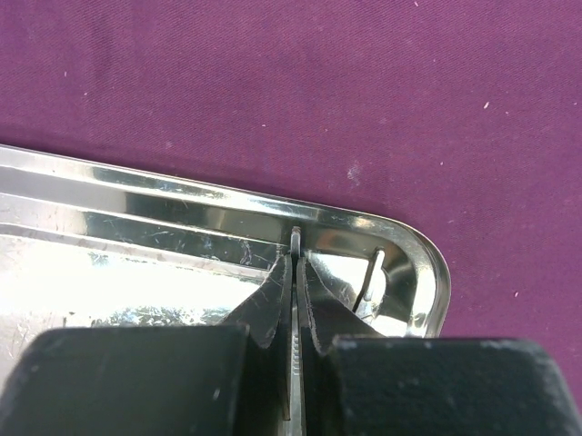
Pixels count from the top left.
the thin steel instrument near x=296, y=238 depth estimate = 14.1 cm
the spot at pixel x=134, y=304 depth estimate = 15.0 cm
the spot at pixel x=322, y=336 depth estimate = 7.2 cm
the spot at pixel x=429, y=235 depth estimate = 14.6 cm
